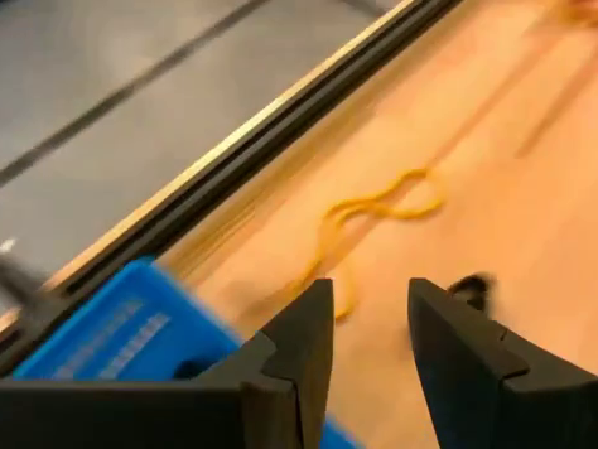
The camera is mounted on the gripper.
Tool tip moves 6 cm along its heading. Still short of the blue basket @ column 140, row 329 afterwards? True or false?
True.
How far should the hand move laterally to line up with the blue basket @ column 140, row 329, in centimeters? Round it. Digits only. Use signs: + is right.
-12
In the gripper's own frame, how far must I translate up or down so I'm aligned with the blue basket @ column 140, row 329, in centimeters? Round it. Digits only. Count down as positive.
8
